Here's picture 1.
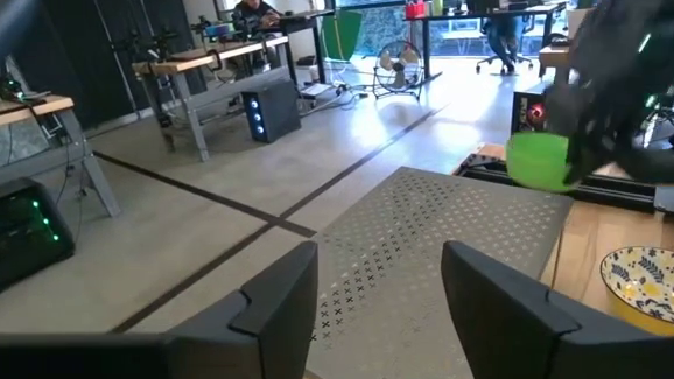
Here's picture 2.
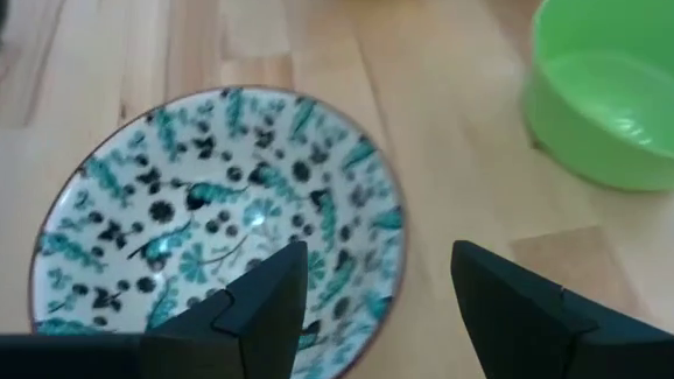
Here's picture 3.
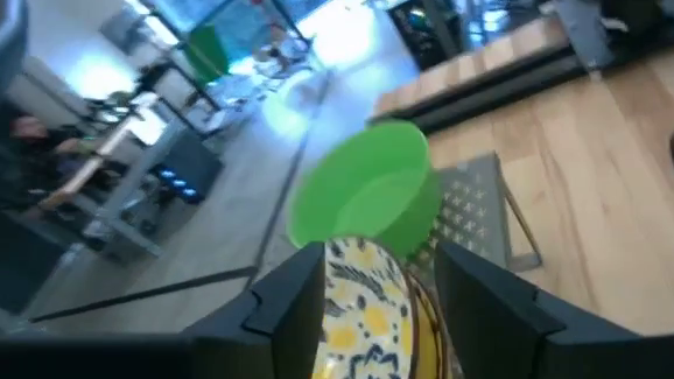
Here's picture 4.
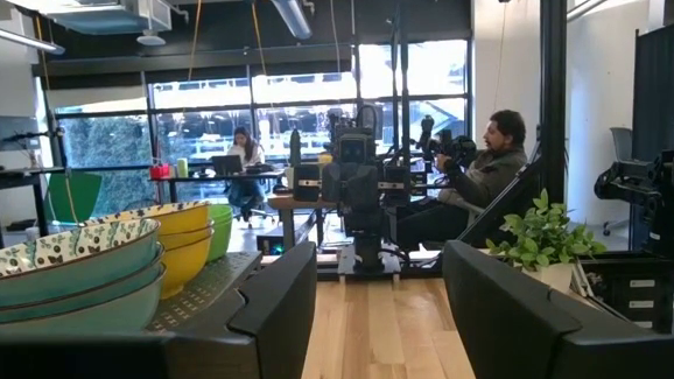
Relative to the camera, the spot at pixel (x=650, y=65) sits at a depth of 251 cm.
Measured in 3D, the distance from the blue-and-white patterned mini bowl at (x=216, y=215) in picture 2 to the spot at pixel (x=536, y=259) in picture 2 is 15 cm.
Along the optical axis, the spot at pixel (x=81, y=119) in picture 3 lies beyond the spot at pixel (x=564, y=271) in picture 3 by 308 cm.
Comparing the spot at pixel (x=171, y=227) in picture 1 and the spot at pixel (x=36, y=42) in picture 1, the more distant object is the spot at pixel (x=36, y=42) in picture 1.
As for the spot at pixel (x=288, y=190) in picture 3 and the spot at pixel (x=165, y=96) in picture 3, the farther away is the spot at pixel (x=165, y=96) in picture 3.
